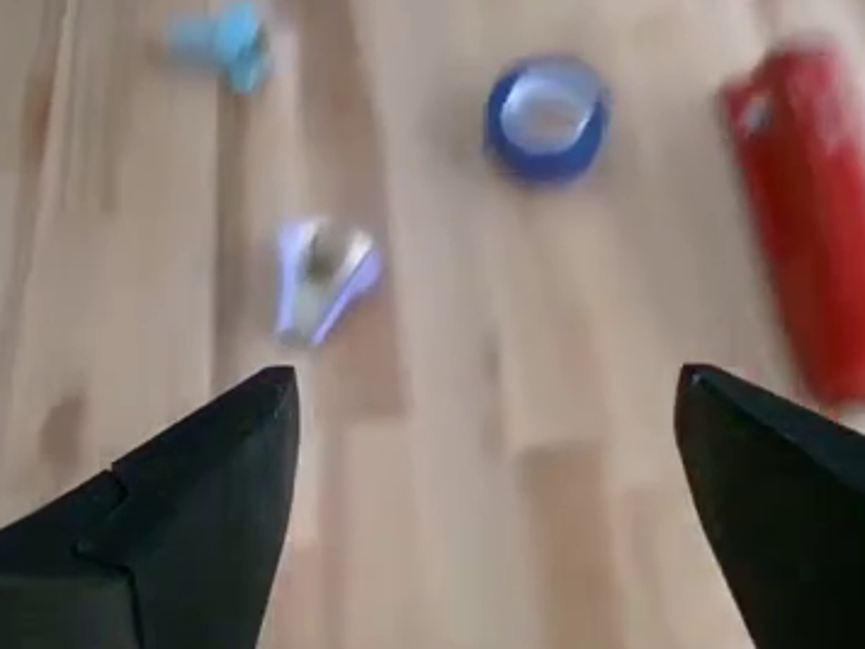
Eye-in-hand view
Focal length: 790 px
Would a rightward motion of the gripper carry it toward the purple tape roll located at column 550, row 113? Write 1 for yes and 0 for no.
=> 1
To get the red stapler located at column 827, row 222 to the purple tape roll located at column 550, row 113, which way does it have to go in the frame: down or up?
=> Up
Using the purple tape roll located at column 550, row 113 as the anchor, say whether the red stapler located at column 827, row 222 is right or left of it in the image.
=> Right
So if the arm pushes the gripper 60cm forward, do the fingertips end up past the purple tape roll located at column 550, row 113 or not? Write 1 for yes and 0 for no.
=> 1
